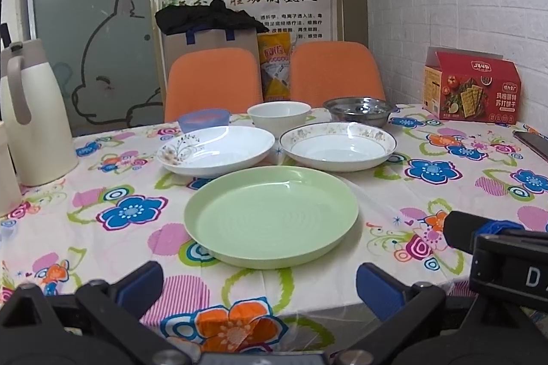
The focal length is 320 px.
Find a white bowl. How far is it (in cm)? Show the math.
Location: (284, 119)
Opposite edges: (253, 121), (306, 117)
Size in pixels = sqrt((306 - 253)^2 + (121 - 117)^2) = 53 px
Actual size: about 9.3 cm
Distance from the camera = focal length * actual size / size in pixels = 320 * 9.3 / 53 = 56.2 cm
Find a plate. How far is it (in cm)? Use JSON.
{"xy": [262, 217], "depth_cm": 34.4}
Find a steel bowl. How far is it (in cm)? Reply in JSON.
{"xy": [339, 109], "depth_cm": 57.7}
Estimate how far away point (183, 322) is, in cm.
22.1
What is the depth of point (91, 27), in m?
1.392
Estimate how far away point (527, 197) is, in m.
0.324
